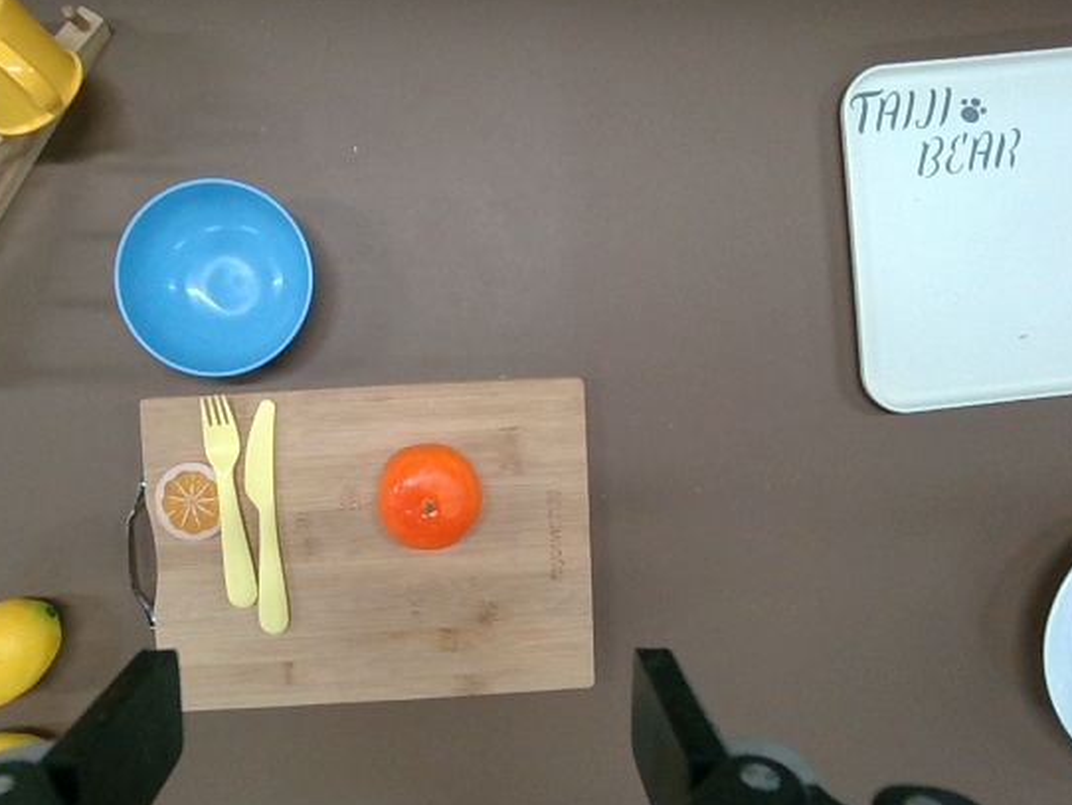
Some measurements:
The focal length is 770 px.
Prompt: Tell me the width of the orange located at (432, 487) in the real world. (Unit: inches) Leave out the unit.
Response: 2.8

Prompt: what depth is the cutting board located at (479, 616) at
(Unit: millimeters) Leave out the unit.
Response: 577

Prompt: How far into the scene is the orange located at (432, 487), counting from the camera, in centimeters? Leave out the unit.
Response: 52.3

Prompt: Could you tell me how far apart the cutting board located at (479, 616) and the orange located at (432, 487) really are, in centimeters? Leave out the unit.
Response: 12.2

